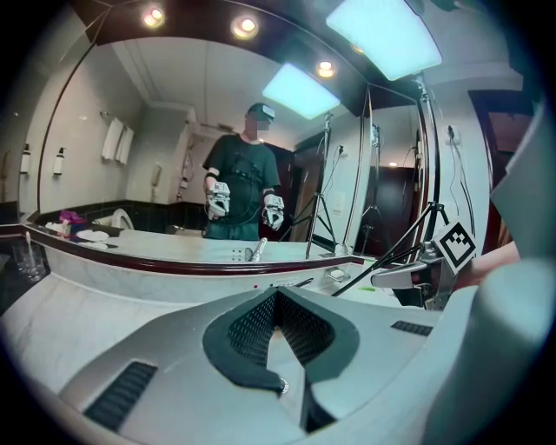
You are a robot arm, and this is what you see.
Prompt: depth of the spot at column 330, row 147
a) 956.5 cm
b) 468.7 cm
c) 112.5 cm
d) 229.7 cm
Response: c

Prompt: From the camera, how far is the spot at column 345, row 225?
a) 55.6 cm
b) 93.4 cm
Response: b

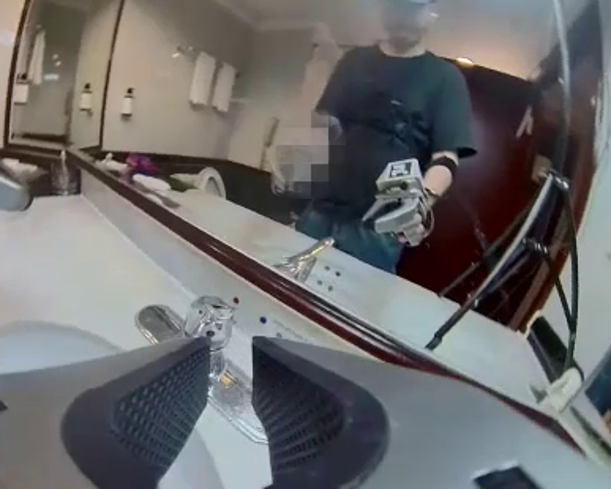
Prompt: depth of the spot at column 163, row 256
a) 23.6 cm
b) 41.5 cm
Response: b

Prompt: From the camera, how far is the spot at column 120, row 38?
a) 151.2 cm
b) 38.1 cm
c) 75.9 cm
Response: c

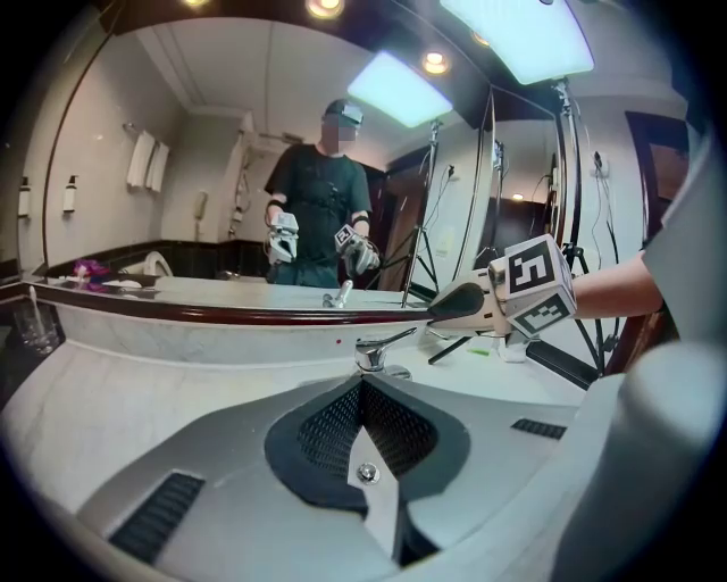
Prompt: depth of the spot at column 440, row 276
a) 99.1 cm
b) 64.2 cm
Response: a

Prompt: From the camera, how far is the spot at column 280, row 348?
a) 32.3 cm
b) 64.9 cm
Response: a

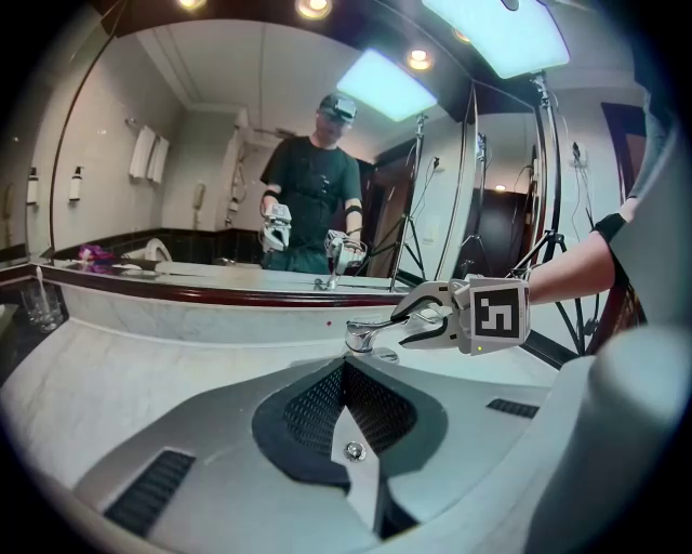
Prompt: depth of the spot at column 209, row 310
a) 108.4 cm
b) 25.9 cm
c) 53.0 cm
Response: b

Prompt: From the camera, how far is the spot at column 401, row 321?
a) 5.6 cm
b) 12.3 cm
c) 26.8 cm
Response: c

